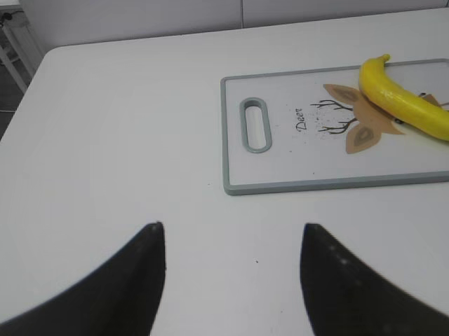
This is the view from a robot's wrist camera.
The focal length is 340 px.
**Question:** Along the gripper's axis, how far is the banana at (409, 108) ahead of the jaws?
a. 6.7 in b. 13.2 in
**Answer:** b.

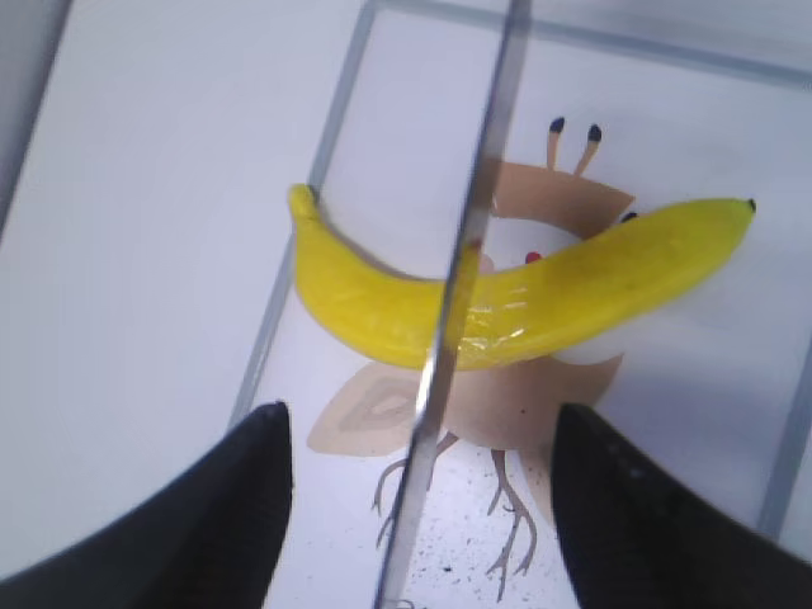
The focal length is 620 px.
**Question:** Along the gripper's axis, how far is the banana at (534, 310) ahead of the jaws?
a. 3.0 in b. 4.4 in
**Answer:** b.

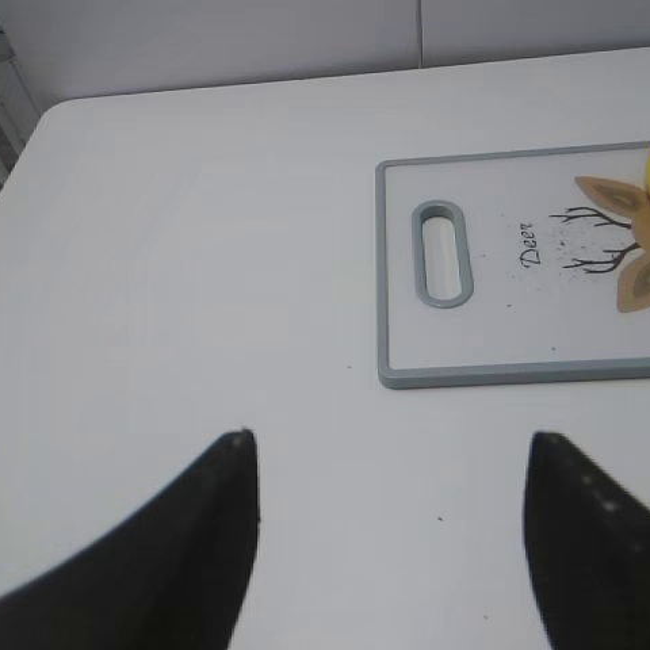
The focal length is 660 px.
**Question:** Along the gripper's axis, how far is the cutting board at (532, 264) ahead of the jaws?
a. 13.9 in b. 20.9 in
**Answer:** a.

